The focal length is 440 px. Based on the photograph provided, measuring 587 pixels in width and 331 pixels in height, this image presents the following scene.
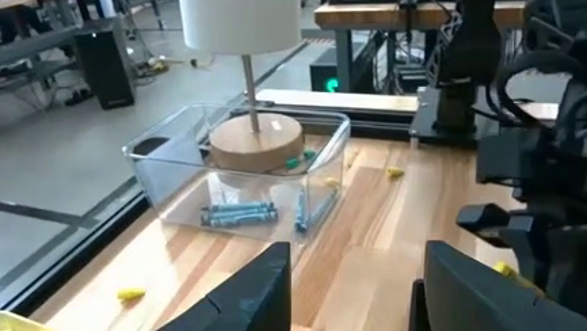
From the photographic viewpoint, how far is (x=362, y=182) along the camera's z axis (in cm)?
59.6

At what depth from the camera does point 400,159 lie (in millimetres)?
642

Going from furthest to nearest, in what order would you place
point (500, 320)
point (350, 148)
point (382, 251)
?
point (350, 148), point (382, 251), point (500, 320)

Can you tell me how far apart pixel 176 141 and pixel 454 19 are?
408 mm

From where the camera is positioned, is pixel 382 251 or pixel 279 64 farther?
pixel 279 64

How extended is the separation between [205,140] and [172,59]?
4.255 meters

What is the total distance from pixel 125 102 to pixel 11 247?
5.947ft

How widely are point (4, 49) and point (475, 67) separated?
3588mm

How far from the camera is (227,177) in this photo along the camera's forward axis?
48.1cm

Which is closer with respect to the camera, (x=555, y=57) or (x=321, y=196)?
(x=555, y=57)

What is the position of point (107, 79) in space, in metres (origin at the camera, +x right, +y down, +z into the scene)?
(-1.452, -0.672, 3.574)

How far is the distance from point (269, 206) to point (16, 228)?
221.7 centimetres

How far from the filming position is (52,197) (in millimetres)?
2470

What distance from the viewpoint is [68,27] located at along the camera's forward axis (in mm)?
3653

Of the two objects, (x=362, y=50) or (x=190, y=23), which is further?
(x=362, y=50)

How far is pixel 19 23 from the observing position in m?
3.569

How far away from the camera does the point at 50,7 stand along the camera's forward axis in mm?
3676

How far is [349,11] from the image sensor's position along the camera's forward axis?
5.616 ft

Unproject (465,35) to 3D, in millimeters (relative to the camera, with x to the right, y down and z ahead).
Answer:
(222, -167, 560)

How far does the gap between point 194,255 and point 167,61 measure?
431.1 cm

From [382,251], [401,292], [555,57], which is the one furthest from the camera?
[382,251]

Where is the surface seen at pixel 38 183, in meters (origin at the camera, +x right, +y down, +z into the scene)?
(-1.469, 0.109, 2.618)

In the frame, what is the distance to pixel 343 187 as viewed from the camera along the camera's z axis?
59.1cm
